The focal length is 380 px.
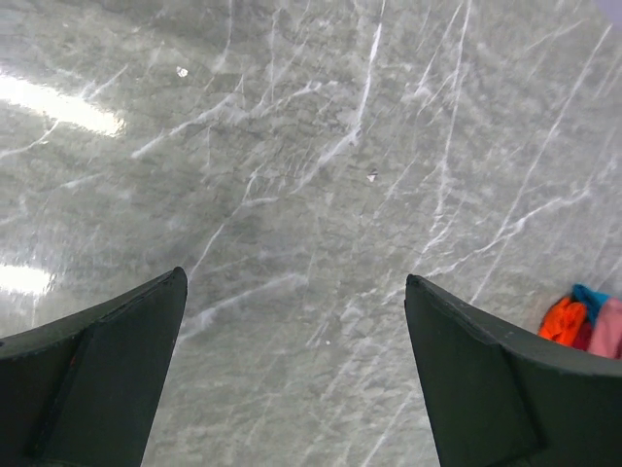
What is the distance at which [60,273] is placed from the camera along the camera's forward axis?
247mm

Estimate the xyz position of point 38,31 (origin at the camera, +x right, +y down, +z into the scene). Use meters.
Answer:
(-0.157, -0.118, 0.218)

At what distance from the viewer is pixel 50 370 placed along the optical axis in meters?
0.073

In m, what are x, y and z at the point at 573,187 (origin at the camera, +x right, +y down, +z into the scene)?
(0.348, -0.064, 0.496)

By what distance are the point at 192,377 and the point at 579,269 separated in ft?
1.778

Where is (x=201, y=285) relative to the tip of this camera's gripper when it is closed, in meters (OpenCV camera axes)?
(-0.077, 0.020, 0.142)

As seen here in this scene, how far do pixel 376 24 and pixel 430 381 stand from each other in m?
0.299

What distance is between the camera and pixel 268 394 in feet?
1.108

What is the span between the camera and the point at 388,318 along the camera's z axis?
15.20 inches

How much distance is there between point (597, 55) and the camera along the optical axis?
46.5cm

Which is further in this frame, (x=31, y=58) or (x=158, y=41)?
(x=158, y=41)

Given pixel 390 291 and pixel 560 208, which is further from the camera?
pixel 560 208

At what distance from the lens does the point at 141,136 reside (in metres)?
0.253

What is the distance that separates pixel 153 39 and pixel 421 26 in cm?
23.1

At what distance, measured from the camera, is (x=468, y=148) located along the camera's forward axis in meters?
0.394

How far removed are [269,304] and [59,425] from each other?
0.247 meters

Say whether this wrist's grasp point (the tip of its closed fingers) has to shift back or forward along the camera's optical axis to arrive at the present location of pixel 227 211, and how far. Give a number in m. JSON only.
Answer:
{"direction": "forward", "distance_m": 0.140}

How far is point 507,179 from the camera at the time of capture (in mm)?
432

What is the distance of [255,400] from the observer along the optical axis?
13.10 inches

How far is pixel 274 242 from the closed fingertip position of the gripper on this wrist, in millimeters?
165

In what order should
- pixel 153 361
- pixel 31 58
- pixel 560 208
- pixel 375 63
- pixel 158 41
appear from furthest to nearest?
1. pixel 560 208
2. pixel 375 63
3. pixel 158 41
4. pixel 31 58
5. pixel 153 361

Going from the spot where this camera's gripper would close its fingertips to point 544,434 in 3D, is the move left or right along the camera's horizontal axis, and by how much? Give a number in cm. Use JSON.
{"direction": "right", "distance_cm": 4.6}

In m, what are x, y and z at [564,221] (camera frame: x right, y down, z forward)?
(0.338, -0.019, 0.500)

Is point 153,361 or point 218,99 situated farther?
point 218,99

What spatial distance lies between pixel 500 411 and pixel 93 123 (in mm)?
262

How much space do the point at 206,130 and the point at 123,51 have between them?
6.9cm

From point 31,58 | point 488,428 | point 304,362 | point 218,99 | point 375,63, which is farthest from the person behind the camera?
point 304,362
